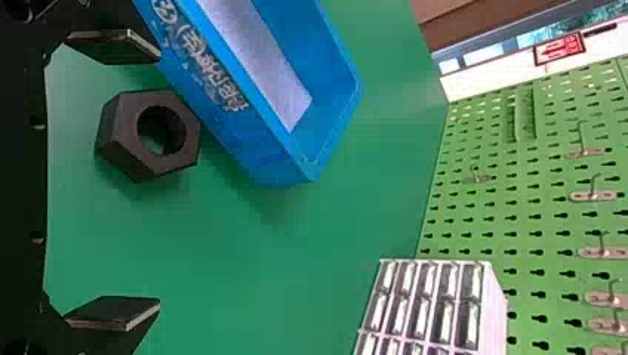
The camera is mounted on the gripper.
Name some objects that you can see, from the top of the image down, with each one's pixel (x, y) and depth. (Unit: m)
red sign: [569, 45], 1.337 m
blue plastic bin: [199, 62], 0.357 m
black hexagonal nut: [148, 135], 0.359 m
metal pegboard hook: [582, 153], 0.807 m
green pegboard: [528, 176], 0.847 m
metal pegboard hook: [591, 195], 0.716 m
metal pegboard hook: [600, 252], 0.629 m
metal pegboard hook: [612, 298], 0.570 m

